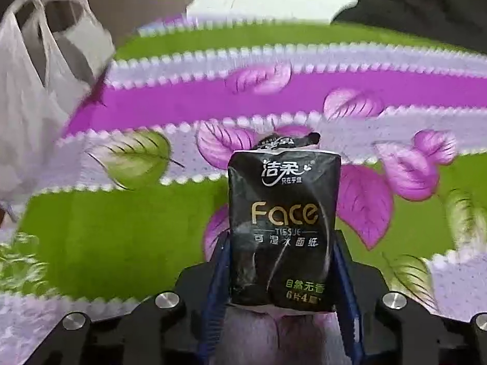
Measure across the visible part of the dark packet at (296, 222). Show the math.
Real size ≈ 3.6 cm
Opposite edges: (229, 222), (334, 222)
Size in pixels = 334 - 229 = 105 px
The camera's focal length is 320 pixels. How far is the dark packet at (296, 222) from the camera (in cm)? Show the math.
Depth = focal length × real size / size in pixels = 320 × 3.6 / 105 = 11.0 cm
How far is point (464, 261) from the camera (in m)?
0.135
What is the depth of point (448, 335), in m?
0.065
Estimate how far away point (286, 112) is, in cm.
18.6
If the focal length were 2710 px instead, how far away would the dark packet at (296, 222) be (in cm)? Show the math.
Depth = focal length × real size / size in pixels = 2710 × 3.6 / 105 = 92.9 cm
